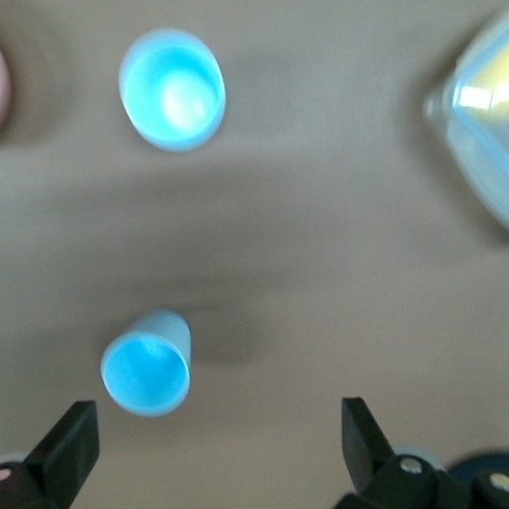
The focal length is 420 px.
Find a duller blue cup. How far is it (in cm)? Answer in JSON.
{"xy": [146, 363], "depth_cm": 43.2}
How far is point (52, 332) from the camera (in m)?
0.446
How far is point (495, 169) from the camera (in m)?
0.339
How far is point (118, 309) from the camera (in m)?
0.437
